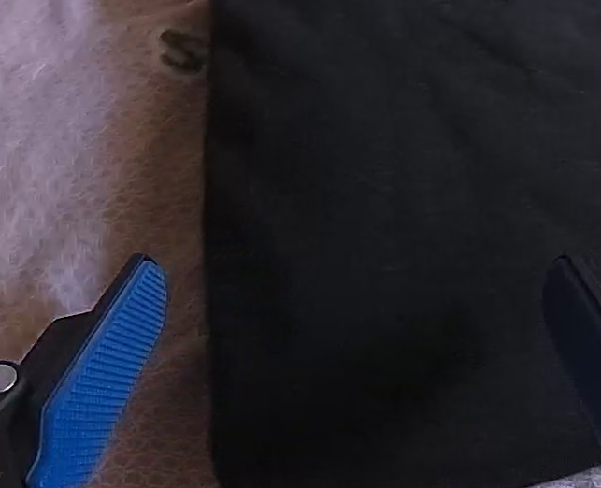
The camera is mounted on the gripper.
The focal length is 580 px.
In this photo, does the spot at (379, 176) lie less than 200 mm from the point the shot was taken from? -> yes
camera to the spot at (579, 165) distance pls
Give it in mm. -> 148 mm
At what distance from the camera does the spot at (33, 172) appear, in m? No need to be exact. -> 0.16 m
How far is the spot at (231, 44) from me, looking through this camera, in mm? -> 148 mm
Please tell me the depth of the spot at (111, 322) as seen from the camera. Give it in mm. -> 99 mm
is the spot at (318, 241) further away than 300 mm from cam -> no
